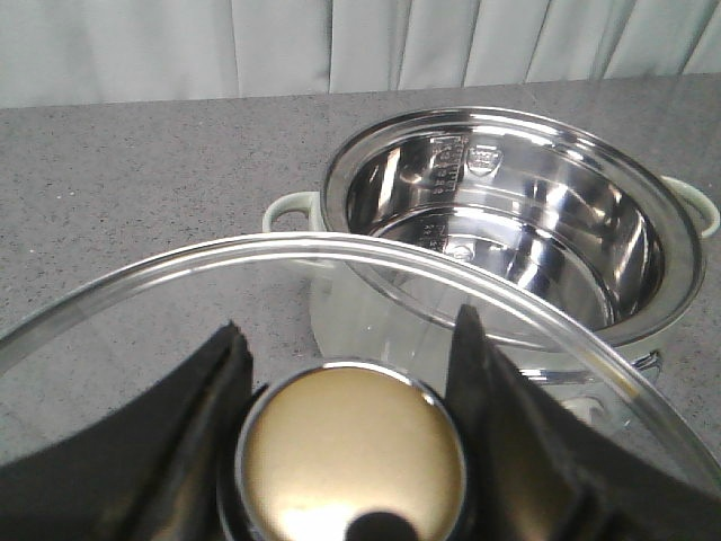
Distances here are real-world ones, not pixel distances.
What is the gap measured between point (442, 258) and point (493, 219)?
277mm

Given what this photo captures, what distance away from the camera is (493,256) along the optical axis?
18.08 inches

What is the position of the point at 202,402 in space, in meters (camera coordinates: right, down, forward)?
(-0.026, 0.025, 0.090)

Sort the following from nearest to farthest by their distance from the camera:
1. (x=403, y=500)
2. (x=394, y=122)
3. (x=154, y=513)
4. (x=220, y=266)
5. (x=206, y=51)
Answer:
(x=154, y=513) → (x=403, y=500) → (x=220, y=266) → (x=394, y=122) → (x=206, y=51)

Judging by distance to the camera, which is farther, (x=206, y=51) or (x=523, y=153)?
(x=206, y=51)

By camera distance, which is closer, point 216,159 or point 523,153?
point 523,153

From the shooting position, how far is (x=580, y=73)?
0.806m

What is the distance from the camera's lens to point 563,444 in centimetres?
7.7

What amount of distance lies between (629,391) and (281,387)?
10.7 centimetres

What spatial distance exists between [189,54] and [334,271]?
0.451 meters

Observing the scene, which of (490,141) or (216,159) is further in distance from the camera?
(216,159)

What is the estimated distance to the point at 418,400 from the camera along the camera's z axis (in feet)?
0.341

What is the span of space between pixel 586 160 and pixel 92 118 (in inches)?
21.13

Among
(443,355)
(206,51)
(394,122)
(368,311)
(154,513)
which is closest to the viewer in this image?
(154,513)

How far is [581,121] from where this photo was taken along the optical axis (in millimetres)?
716

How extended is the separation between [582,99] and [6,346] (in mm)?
757

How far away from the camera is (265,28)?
0.648m

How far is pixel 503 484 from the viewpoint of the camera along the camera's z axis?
0.292ft

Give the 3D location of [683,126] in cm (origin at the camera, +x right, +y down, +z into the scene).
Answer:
(41.7, -15.4, 72.3)

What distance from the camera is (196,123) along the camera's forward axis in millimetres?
652

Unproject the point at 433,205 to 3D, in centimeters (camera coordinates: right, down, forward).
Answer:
(6.0, -3.4, 46.5)

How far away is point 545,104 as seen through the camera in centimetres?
74.4

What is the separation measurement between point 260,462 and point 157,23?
63.3 cm
